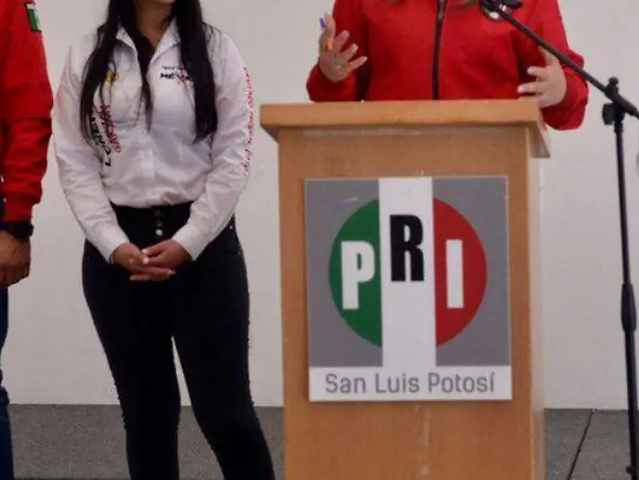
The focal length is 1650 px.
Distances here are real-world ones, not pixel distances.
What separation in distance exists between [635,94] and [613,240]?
1.54 ft

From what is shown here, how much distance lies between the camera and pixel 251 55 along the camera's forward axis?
17.6 feet

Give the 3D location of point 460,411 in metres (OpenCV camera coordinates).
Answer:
(0.23, 0.28, 2.71)

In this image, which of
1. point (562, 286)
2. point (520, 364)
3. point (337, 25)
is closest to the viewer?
point (520, 364)

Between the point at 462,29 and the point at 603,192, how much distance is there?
206cm

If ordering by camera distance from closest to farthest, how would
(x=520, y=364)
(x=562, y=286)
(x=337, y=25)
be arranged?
(x=520, y=364), (x=337, y=25), (x=562, y=286)

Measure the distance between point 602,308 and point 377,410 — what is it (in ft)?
8.49

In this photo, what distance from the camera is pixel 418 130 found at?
2.67 meters

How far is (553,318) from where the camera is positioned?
519 cm

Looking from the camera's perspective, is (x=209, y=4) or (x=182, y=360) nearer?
(x=182, y=360)

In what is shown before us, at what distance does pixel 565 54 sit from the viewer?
9.80 ft

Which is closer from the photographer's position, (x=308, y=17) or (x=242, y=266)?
(x=242, y=266)

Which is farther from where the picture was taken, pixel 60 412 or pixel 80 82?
pixel 60 412

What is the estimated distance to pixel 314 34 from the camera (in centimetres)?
528

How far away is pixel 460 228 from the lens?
267 centimetres

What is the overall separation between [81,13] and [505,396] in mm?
3161

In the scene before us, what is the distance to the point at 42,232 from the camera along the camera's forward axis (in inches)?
219

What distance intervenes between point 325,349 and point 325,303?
8cm

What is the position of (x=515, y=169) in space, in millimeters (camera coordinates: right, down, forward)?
(319, -114, 2673)

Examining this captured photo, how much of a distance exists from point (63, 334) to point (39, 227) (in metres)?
0.36

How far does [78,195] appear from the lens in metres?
3.47

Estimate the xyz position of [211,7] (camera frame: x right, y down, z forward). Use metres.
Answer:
(-0.35, -0.76, 5.38)

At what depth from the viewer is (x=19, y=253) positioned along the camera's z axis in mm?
3644
